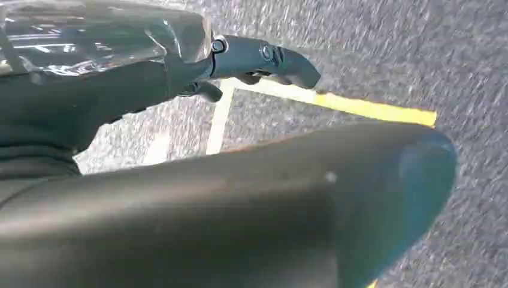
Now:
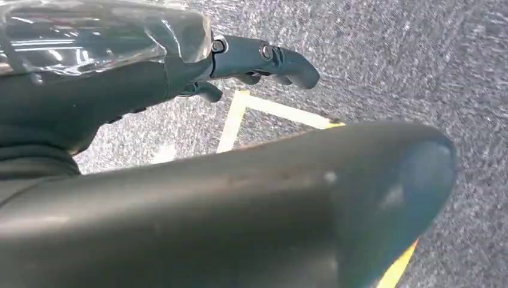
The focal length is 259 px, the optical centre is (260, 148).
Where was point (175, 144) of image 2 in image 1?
[170, 131]
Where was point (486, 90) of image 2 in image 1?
[466, 47]
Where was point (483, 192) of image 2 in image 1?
[471, 150]
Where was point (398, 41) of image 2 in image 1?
[376, 7]
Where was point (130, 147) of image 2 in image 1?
[127, 138]
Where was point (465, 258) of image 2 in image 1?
[457, 217]
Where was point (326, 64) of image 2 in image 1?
[309, 37]
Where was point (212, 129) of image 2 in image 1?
[203, 113]
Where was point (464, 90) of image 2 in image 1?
[445, 49]
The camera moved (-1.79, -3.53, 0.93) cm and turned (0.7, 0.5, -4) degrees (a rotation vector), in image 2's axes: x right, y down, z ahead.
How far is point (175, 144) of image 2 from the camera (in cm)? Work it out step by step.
Match in image 1: (170, 131)
Lens distortion: small
Without the rotation = (170, 131) rotated by (-0.7, -0.5, 4) degrees = (169, 128)
Shift in y = 128 - 144 = -16 px
Pixels from centre = 128 - 148 = -20 px
Depth = (focal length * move down - pixels from centre * move ahead) / shift = (259 * (-3.53) - (-20) * 0.93) / (-16) = (-914.27 - (-18.6)) / (-16) = -895.67 / (-16) = 56.0 cm
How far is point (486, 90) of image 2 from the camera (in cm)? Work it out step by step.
Match in image 1: (466, 47)
Lens distortion: small
Without the rotation = (466, 47) rotated by (-0.7, -0.5, 4) degrees = (468, 66)
Shift in y = 66 - 90 = -24 px
Pixels from centre = 66 - 148 = -82 px
Depth = (focal length * move down - pixels from centre * move ahead) / shift = (259 * (-3.53) - (-82) * 0.93) / (-24) = (-914.27 - (-76.26)) / (-24) = -838.01 / (-24) = 34.9 cm
